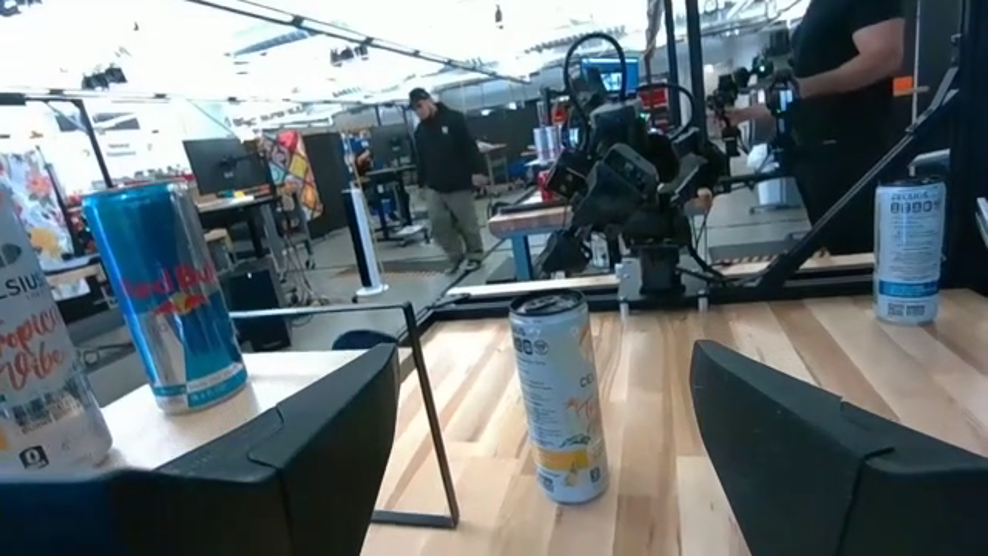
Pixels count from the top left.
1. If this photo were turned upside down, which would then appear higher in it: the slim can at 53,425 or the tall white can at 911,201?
The slim can
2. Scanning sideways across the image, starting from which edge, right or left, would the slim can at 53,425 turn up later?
Right
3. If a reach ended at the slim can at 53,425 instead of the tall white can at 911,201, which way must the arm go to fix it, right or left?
Right
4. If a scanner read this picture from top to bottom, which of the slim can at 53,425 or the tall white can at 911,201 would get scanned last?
The slim can
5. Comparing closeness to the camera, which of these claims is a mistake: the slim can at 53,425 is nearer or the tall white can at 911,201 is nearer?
The tall white can is nearer
